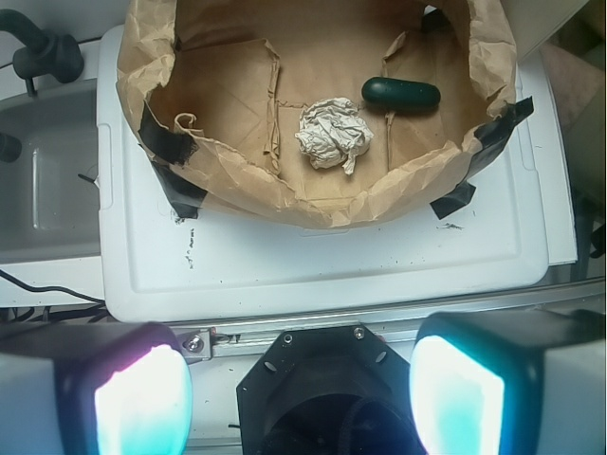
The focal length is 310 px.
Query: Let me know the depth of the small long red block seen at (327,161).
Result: No small long red block in view.
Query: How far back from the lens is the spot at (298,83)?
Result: Approx. 28.9 centimetres.
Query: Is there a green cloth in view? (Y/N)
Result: N.
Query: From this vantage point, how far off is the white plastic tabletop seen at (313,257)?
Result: Approx. 27.8 centimetres.
